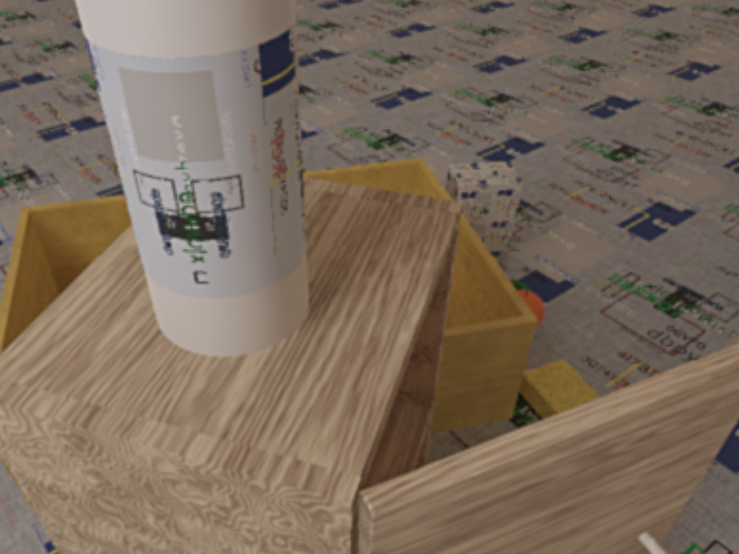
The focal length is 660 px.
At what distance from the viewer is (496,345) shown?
76.3 cm

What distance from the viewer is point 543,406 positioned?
0.84 m

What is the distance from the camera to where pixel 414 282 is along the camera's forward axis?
400mm

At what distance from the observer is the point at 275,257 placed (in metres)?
0.32

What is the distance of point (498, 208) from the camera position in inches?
40.32

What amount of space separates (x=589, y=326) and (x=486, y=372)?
0.965ft

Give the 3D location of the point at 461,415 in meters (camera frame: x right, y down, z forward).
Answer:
(0.117, 0.176, 0.827)

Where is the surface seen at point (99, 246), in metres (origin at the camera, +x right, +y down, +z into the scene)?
(-0.406, -0.046, 0.982)

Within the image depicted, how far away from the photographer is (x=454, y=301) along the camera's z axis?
977 millimetres

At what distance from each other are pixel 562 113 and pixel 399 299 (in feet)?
4.44

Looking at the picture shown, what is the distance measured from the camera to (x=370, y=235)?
1.442 feet

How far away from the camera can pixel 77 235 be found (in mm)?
961

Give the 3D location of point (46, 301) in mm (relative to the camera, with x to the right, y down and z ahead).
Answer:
(-463, 35, 922)

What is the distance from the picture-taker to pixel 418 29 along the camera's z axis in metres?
2.07
